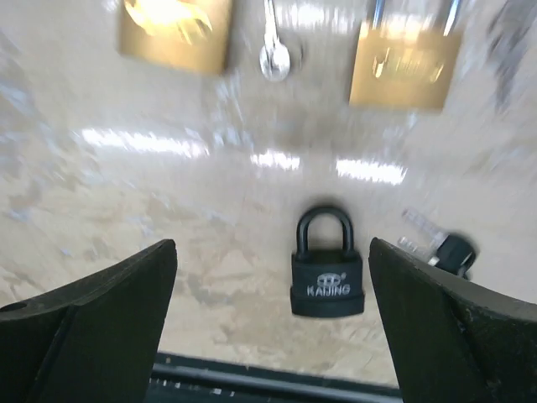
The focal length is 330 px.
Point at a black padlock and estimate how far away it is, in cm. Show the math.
Position in the image: (327, 273)
Opposite edges: (327, 204), (327, 317)
Apparent size = 317 - 204 = 113 px
True size: about 8.6 cm
Depth = focal length * true size / apparent size = 330 * 8.6 / 113 = 25.1 cm
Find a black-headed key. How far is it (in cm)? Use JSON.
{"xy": [450, 249], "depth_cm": 24.1}
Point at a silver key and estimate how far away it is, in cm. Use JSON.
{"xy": [273, 52], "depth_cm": 20.4}
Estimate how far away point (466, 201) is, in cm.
23.2
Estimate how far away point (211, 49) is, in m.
0.194
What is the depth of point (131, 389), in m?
0.102
